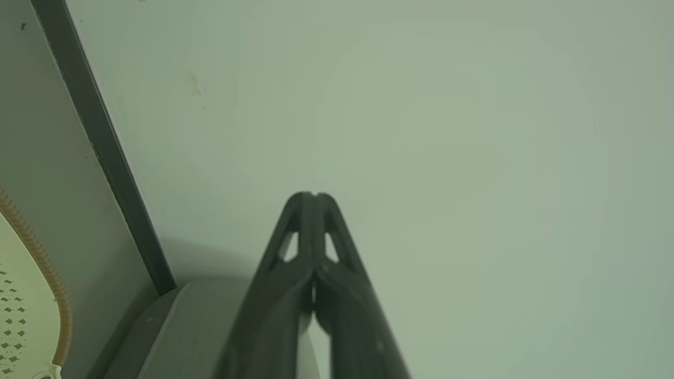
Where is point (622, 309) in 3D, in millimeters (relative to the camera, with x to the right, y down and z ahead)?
(471, 199, 733)

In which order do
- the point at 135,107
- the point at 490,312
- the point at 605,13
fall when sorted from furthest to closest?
the point at 490,312, the point at 135,107, the point at 605,13

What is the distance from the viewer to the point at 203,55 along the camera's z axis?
1.979 ft

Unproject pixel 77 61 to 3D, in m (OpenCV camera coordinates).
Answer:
(-0.386, -0.192, 0.613)

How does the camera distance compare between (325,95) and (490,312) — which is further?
(490,312)

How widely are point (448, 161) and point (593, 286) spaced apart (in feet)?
1.067

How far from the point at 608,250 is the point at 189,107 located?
677 mm

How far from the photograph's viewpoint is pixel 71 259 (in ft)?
2.192

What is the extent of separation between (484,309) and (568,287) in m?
0.140

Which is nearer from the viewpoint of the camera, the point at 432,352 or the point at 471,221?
the point at 471,221

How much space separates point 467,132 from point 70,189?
0.608 metres

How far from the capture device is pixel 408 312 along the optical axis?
2.696 feet

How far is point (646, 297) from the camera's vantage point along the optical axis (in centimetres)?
71.4

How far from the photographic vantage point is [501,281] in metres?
0.743

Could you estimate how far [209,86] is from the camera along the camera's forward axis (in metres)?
0.626

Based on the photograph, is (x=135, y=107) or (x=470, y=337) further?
(x=470, y=337)

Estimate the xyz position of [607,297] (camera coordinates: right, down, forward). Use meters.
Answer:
(0.441, 0.177, 0.725)

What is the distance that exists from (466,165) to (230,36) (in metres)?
0.390

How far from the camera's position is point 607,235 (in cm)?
67.2

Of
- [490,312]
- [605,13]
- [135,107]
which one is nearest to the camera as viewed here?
[605,13]

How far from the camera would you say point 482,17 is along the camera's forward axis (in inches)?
22.21

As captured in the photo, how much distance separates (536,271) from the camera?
0.725 metres

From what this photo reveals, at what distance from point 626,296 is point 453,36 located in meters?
0.508
